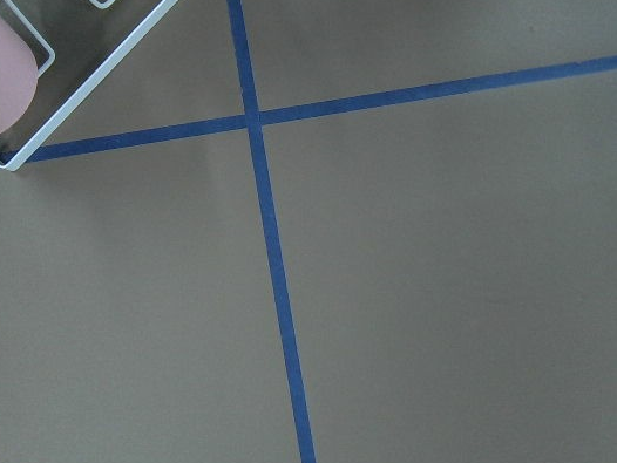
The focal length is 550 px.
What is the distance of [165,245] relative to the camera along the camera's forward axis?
0.382 meters

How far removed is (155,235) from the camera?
15.02 inches

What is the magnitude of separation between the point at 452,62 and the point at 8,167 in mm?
320

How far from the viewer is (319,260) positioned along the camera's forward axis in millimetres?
386

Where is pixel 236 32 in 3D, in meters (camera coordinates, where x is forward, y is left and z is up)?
(0.390, 0.052, 0.142)

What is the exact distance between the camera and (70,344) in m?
0.375

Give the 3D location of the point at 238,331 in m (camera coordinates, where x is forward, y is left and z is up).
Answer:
(0.381, 0.049, -0.070)

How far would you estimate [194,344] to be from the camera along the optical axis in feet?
1.245

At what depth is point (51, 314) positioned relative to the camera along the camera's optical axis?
1.232ft

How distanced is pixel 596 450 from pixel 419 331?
0.150 metres

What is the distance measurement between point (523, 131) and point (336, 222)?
148mm

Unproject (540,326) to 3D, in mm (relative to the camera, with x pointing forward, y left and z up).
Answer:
(391, -163, -67)

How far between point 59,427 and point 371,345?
22.6cm

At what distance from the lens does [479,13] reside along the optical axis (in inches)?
15.69

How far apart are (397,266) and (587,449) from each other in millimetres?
185

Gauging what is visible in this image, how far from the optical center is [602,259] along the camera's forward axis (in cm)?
39.5

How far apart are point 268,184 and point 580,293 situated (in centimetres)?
23.4

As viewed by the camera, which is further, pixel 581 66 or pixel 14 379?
pixel 581 66

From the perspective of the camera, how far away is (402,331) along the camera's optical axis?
387 mm
